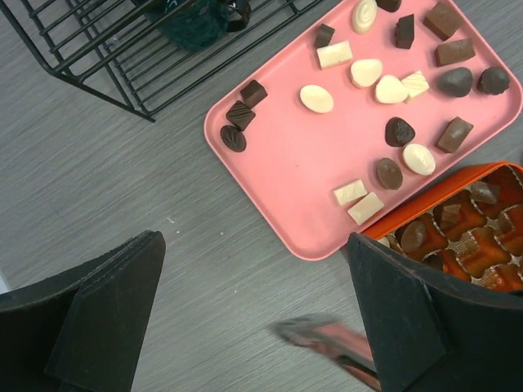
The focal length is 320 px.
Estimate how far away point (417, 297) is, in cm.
8.5
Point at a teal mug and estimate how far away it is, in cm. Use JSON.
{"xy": [200, 22], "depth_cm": 31.7}
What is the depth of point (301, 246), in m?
0.377
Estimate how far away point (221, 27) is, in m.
0.347
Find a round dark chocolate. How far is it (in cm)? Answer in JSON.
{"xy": [233, 138], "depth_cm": 36.8}
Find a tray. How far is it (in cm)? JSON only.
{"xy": [302, 153], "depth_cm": 37.5}
